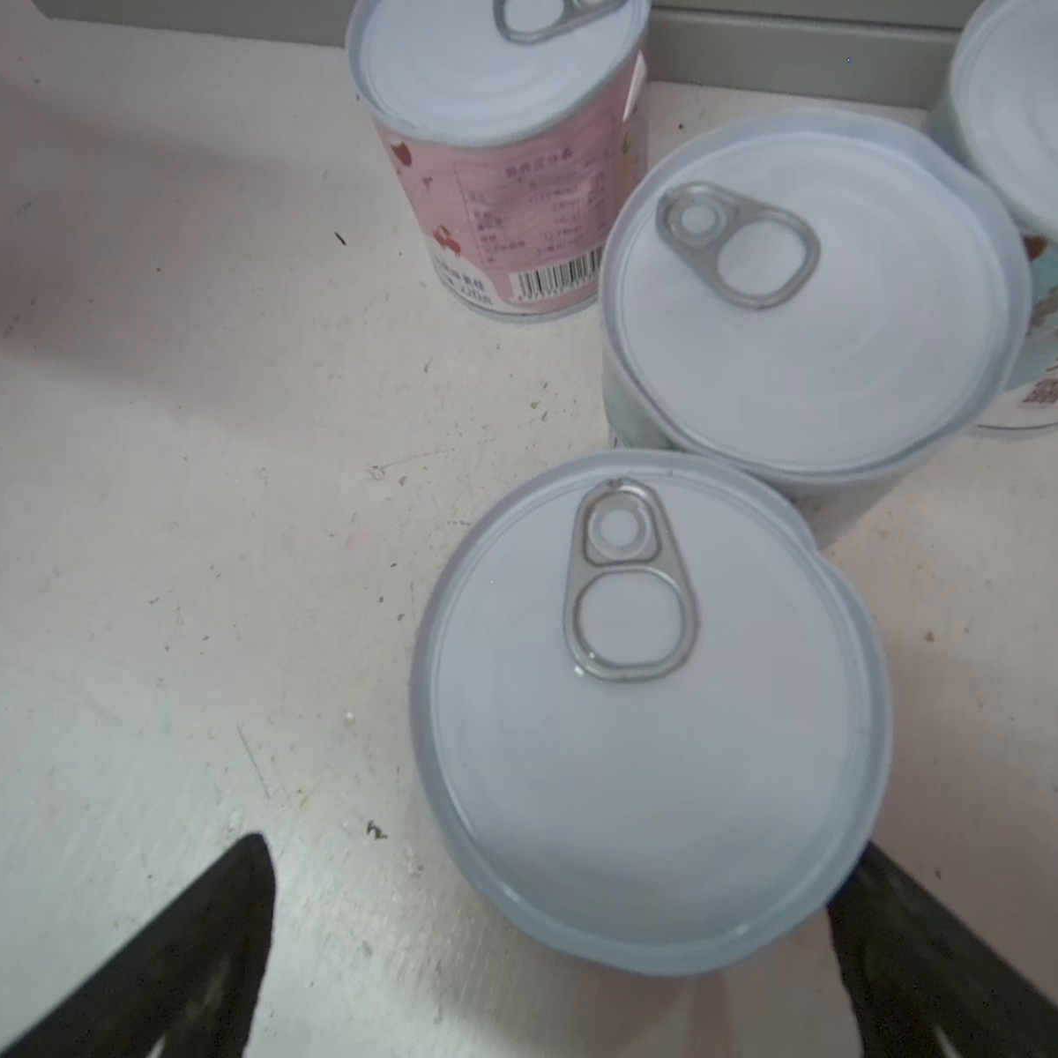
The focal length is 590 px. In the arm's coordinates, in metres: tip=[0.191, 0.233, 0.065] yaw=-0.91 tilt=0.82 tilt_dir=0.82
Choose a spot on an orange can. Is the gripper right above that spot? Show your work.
Orange can: at (643, 715)
Spot straight below the gripper: (532, 865)
Gap right in the image: about 0.019 m
Gap up in the image: about 0.021 m
Image right, in the arm's axes = (cos(yaw), sin(yaw)) = (cos(-0.91), sin(-0.91)) = (0.614, -0.790)
Image up, in the arm's axes = (-sin(yaw), cos(yaw)) = (0.790, 0.614)
Move = gap right * image right + gap up * image up = 0.019 * (0.614, -0.790) + 0.021 * (0.790, 0.614) = (0.028, -0.002) m
New position = tip + move = (0.191, 0.233) + (0.028, -0.002) = (0.219, 0.231) m
Length of the move = sqrt(0.028^2 + (-0.002)^2) = 0.028 m
Lined up (within 0.02 m)? 0.028 >= 0.02, so no
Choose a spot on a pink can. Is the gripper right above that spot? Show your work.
Pink can: at (515, 137)
Spot straight below the gripper: (532, 865)
Gap right in the image: about -0.001 m
Gap up in the image: about 0.135 m
Image right, in the arm's axes = (cos(yaw), sin(yaw)) = (cos(-0.91), sin(-0.91)) = (0.614, -0.790)
Image up, in the arm's axes = (-sin(yaw), cos(yaw)) = (0.790, 0.614)
Move = gap right * image right + gap up * image up = -0.001 * (0.614, -0.790) + 0.135 * (0.790, 0.614) = (0.106, 0.084) m
New position = tip + move = (0.191, 0.233) + (0.106, 0.084) = (0.297, 0.317) m
Length of the move = sqrt(0.106^2 + 0.084^2) = 0.135 m
Lined up (within 0.02 m)? 0.135 >= 0.02, so no
